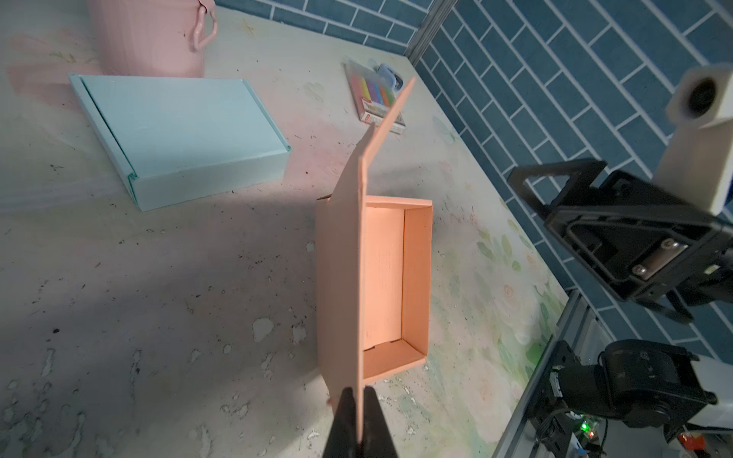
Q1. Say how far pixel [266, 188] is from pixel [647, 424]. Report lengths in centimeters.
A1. roughly 54.7 centimetres

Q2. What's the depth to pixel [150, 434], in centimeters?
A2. roughly 17.9 centimetres

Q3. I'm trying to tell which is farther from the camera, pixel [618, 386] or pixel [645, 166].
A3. pixel [645, 166]

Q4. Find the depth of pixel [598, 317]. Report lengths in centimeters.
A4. roughly 61.9 centimetres

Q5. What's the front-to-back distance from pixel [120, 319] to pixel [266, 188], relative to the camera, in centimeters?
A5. roughly 11.3 centimetres

